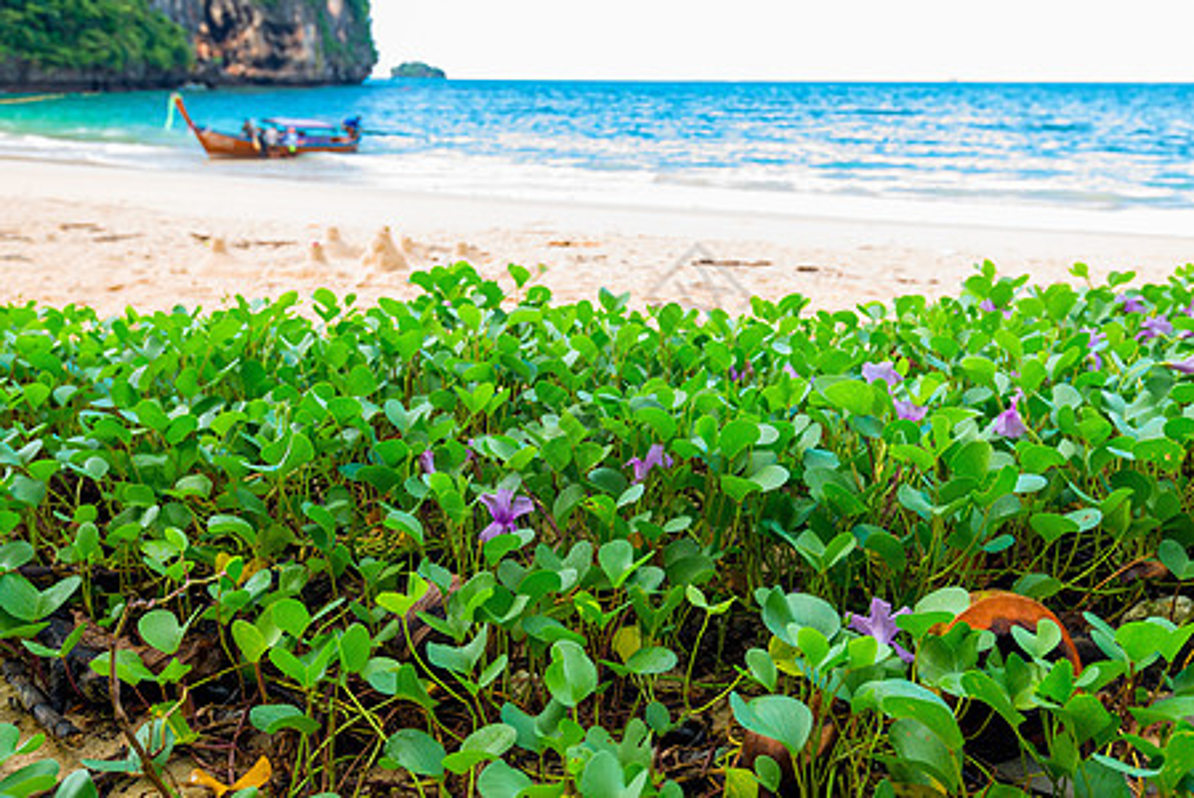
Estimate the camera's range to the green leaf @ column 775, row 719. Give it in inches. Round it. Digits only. 35
